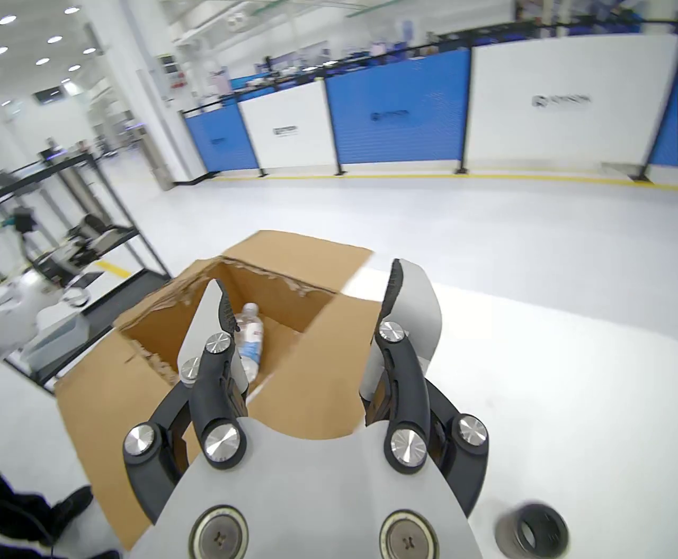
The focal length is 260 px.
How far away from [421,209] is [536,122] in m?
1.234

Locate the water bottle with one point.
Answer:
(249,339)

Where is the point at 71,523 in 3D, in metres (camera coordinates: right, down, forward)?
(-0.987, 1.013, 0.927)

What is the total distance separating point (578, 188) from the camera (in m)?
1.781

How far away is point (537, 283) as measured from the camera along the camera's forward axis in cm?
125.2

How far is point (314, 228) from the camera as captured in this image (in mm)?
2310

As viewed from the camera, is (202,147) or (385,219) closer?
(385,219)

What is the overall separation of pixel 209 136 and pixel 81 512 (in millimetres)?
4465

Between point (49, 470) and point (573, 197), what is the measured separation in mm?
3584

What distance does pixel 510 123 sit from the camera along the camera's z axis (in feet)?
6.595

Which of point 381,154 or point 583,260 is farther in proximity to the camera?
point 381,154

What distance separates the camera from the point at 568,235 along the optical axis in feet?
4.759

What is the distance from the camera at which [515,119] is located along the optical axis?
197.8cm

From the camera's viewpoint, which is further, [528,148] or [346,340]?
[528,148]

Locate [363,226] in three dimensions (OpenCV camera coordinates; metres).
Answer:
(0.371, -0.393, 2.103)

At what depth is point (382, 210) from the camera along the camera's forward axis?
2.235 meters

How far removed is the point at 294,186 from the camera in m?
3.286

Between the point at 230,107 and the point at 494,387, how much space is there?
4.297 m
